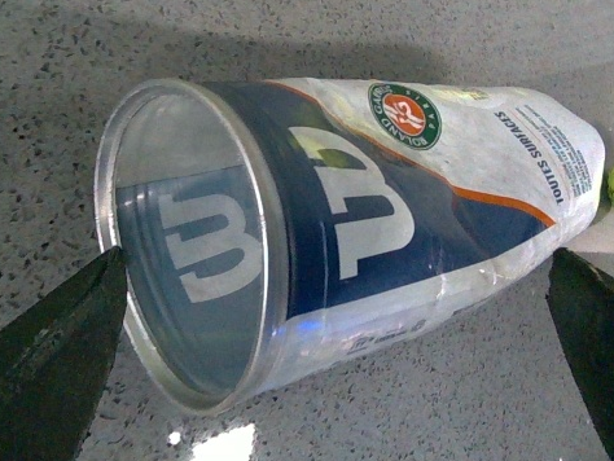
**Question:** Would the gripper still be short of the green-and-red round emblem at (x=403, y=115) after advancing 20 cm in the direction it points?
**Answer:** no

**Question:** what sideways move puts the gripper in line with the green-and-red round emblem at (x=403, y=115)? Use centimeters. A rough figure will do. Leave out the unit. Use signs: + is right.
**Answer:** 3

